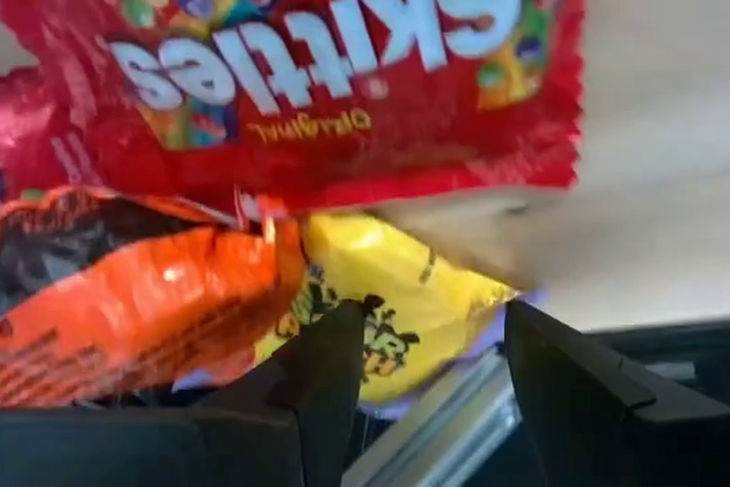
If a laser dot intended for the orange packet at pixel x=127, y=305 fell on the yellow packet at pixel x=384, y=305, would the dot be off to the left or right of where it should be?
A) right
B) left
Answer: A) right
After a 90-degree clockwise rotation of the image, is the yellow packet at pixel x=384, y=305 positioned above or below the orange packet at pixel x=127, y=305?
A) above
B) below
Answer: B) below
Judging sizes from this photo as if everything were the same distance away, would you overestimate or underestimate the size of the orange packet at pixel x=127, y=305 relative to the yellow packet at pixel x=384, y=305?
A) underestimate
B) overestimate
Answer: B) overestimate
